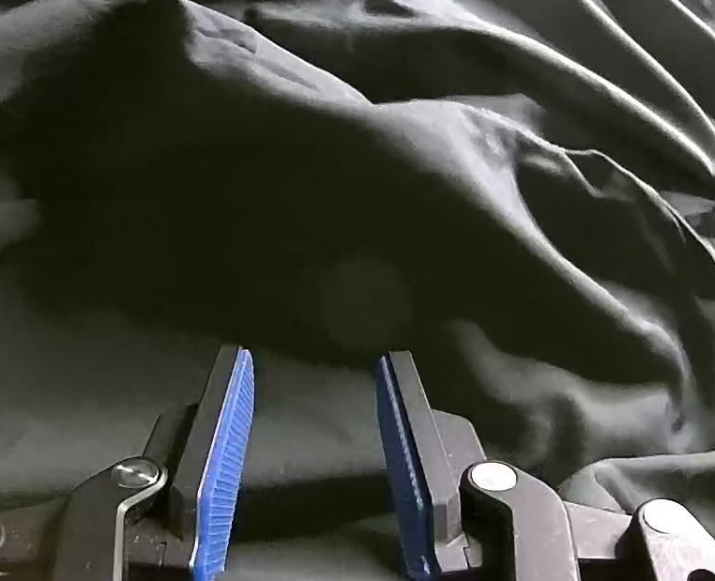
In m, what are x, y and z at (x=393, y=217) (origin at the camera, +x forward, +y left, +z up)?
(0.169, -0.011, 0.021)

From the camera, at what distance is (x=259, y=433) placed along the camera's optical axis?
165 millimetres

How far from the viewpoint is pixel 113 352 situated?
154 millimetres

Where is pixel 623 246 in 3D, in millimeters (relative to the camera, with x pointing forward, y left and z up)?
(211, -105, 14)

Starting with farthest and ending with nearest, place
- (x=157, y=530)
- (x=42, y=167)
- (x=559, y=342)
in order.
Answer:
(x=559, y=342) → (x=42, y=167) → (x=157, y=530)

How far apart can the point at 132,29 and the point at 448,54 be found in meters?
0.110

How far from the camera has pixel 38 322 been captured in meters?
0.147

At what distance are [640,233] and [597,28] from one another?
0.095 metres

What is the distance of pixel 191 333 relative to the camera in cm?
16.1

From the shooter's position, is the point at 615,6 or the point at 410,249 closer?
the point at 410,249

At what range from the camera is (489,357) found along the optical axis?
0.188 meters

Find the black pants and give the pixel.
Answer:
(311, 97)

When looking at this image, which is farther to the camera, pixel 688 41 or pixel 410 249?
pixel 688 41

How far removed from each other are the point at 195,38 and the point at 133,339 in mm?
86

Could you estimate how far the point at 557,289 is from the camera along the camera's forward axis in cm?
19.1

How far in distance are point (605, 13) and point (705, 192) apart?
10.1 cm

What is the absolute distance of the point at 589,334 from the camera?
200 mm

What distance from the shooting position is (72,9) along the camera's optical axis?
0.408 feet
